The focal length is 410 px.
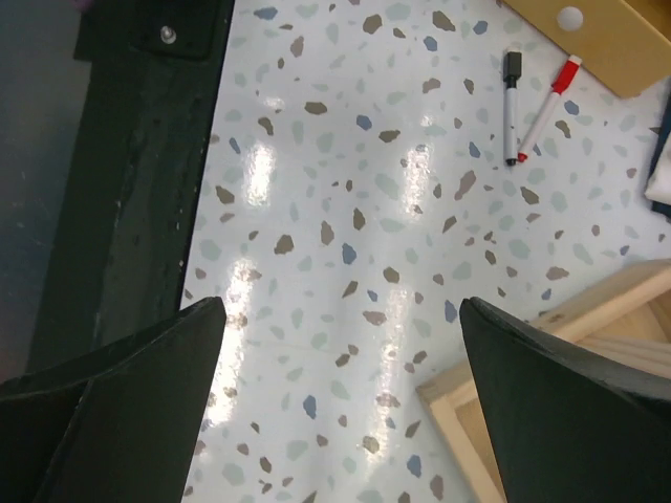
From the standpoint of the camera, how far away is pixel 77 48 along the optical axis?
365 millimetres

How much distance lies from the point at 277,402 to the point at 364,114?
266 millimetres

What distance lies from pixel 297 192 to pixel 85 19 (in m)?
0.25

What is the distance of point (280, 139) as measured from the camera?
0.37 m

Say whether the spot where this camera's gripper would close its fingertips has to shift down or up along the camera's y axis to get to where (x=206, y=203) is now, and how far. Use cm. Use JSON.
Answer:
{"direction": "up", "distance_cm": 6.6}

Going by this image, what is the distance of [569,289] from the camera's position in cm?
36.9

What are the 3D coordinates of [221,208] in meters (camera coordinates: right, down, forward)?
(-0.108, -0.044, 0.364)

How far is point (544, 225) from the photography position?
373 millimetres

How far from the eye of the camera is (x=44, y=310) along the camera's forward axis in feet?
1.13

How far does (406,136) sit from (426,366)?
0.21 metres

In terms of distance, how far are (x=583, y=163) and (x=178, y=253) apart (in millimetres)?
375

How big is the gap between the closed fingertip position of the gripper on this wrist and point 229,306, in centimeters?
23.0

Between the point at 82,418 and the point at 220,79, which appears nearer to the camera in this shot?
the point at 82,418

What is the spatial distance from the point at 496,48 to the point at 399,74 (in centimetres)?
9.6

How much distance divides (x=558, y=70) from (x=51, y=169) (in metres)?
0.47

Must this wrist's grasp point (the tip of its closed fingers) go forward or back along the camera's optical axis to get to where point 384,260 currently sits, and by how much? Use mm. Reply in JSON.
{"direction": "forward", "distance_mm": 216}

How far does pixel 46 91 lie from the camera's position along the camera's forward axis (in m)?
0.36

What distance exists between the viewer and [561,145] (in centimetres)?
38.0

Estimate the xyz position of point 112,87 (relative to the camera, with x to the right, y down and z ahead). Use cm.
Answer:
(-20.6, -15.2, 36.3)

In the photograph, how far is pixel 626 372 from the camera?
0.263 ft

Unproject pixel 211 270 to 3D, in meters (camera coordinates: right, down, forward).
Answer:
(-0.115, 0.011, 0.359)

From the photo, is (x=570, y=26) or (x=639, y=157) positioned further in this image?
(x=639, y=157)

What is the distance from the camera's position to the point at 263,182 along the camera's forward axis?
0.37m

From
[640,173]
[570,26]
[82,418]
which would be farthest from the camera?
[640,173]

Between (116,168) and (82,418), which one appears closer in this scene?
(82,418)

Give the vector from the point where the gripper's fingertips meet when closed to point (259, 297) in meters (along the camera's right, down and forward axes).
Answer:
(-0.072, 0.016, 0.209)

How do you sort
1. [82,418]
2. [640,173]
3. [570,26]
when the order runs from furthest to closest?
[640,173] → [570,26] → [82,418]
